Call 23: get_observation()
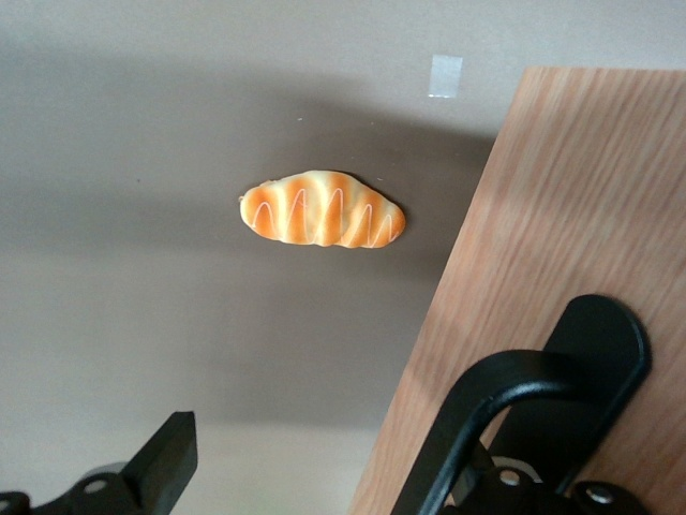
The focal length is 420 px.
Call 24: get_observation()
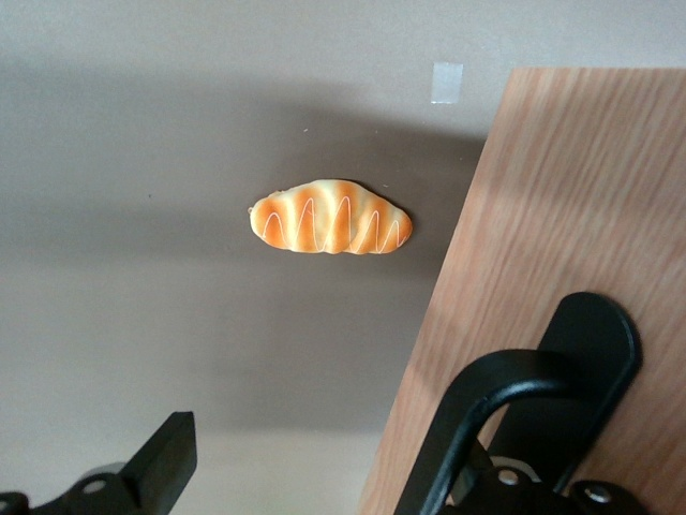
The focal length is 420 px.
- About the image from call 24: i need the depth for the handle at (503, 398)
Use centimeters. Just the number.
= 10.9
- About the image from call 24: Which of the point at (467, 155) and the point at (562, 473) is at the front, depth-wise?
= point at (562, 473)
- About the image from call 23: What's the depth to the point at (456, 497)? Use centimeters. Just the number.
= 12.1
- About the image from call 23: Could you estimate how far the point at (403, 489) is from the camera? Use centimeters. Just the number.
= 13.3
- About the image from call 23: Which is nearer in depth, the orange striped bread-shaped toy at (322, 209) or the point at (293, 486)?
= orange striped bread-shaped toy at (322, 209)
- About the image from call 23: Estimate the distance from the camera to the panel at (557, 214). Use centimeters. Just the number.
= 13.3
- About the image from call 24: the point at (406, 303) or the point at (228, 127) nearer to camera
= point at (228, 127)
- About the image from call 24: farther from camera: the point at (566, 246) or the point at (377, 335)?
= point at (377, 335)
